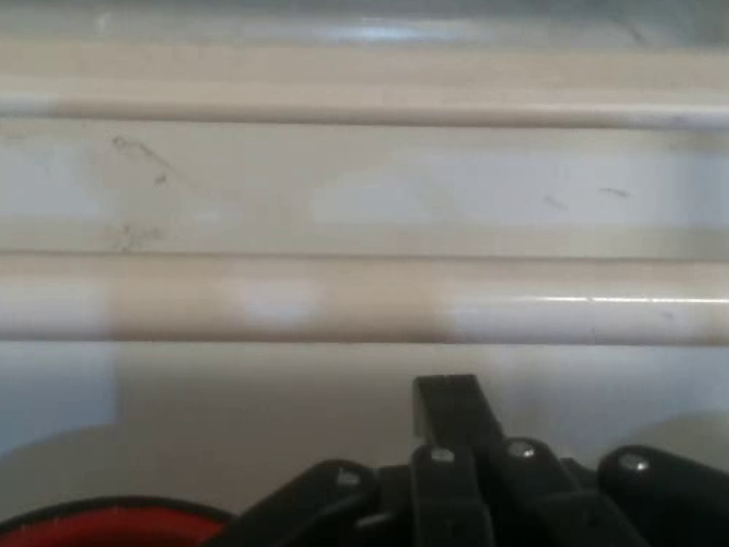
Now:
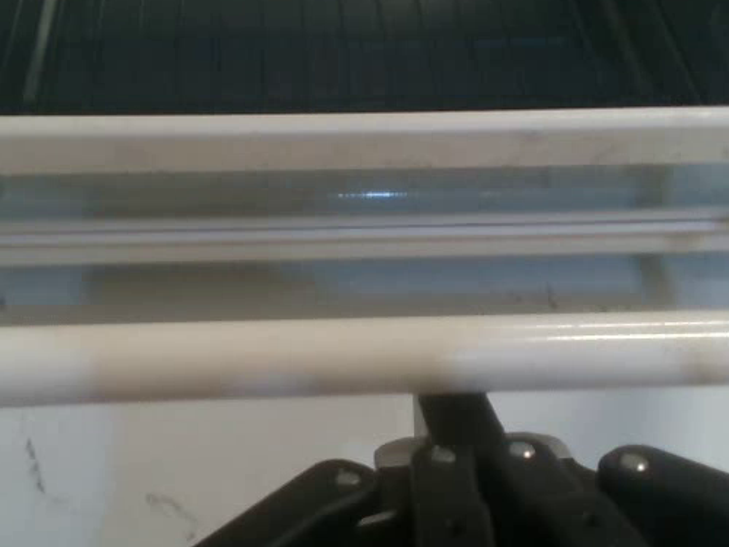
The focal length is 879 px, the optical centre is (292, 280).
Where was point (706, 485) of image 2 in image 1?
on the gripper
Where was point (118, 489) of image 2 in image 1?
[82, 133]
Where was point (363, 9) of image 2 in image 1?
out of view
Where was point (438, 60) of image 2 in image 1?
out of view
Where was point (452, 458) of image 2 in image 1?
on the gripper
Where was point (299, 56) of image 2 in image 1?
out of view
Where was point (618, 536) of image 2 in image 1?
on the gripper
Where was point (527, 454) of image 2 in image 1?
on the gripper
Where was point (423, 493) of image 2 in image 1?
on the gripper
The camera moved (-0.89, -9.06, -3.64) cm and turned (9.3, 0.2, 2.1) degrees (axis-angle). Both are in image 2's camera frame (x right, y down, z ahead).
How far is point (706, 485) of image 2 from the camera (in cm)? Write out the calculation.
In image 1: it moves with the camera, so can't triangulate
Estimated depth ≈ 13.1 cm
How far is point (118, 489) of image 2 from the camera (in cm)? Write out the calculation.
In image 1: (82, 133)
Lens distortion: small
With the camera's turn undone = (82, 133) rotated by (-9.3, -0.2, -2.1) degrees = (79, 285)
Parallax in y = 285 - 489 = -204 px
Pixels from centre = 285 - 280 = 5 px
Depth = (focal length × move down - pixels from centre × move ahead) / parallax = (879 × (-9.06) - 5 × (-3.64)) / (-204) = (-7963.74 - (-18.2)) / (-204) = -7945.54 / (-204) = 38.9 cm
